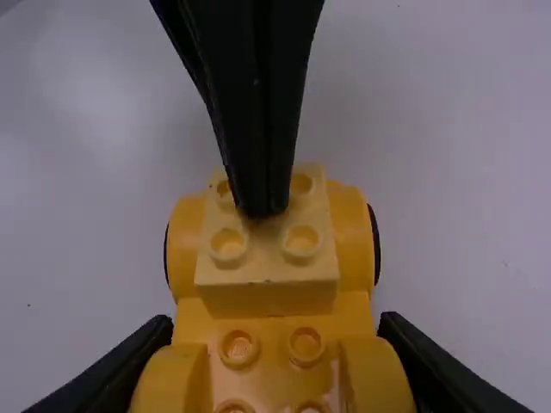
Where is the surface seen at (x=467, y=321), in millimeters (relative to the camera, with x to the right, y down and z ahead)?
(57, 33, 100)

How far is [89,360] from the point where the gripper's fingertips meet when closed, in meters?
0.059

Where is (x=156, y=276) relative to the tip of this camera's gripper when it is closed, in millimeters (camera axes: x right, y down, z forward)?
(-43, -12, 23)

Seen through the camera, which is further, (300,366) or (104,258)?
(104,258)

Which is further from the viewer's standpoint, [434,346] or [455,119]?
[455,119]

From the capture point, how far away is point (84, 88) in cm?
19.8

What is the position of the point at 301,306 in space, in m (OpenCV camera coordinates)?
(0.006, 0.022, 0.078)

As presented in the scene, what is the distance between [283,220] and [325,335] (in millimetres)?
28

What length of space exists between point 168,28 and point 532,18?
0.761ft

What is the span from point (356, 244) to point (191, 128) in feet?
0.373

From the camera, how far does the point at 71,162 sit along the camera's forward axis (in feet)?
0.518

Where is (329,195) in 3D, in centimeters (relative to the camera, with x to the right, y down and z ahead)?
(1.4, -0.4, 9.2)

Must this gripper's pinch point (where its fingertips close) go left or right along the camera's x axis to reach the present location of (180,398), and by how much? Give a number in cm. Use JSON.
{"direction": "left", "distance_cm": 1.9}

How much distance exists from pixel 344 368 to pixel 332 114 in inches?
4.90

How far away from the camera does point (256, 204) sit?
7.4 centimetres

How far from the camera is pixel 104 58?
0.218m

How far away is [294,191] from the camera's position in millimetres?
86

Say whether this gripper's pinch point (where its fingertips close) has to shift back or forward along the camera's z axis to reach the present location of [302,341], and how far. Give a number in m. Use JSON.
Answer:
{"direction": "back", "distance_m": 0.017}

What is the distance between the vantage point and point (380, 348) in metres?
0.071

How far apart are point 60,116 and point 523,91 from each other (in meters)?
0.240

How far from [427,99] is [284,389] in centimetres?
15.2

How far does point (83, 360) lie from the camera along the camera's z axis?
4.02 inches

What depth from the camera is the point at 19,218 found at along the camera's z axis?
13.9cm

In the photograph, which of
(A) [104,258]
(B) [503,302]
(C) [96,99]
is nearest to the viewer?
(B) [503,302]

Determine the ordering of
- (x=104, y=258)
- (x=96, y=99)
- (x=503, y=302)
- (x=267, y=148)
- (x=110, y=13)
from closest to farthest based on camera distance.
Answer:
(x=267, y=148) → (x=503, y=302) → (x=104, y=258) → (x=96, y=99) → (x=110, y=13)

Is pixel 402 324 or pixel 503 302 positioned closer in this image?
pixel 402 324

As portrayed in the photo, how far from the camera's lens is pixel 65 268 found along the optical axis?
4.81 inches
